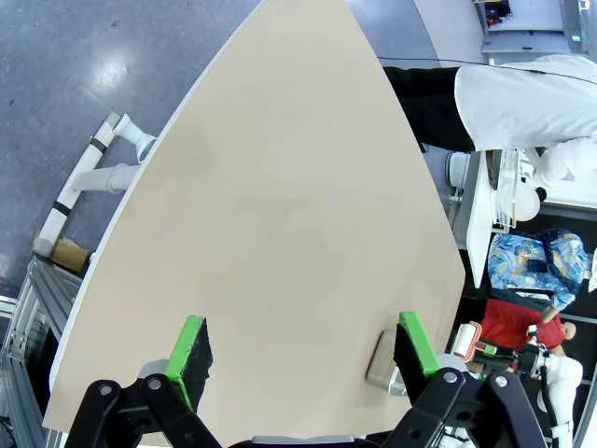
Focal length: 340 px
Prompt: Camera distance of pixel 486,157?
Response: Roughly 52.5 in.

Prompt: How far apart are pixel 90,139 and pixel 100,261 in real space, point to point?
Response: Best guess: 34.5 in.

Prompt: How far is pixel 308,170 located from pixel 181,109?
Response: ~6.8 in

Prompt: If I'm looking through this camera, how far away is pixel 567,273?
Response: Its depth is about 56.8 in.

Prompt: Please report the distance between the lens and pixel 308,170.
Response: Depth: 15.3 in.

Prompt: Depth reading at pixel 100,261?
Response: 8.6 in.

Prompt: Going by depth from the camera, is pixel 420,63 the nearer one relative to pixel 90,139?
Response: no

Prompt: Is it more than 24 in from the camera to pixel 181,109?
Response: no

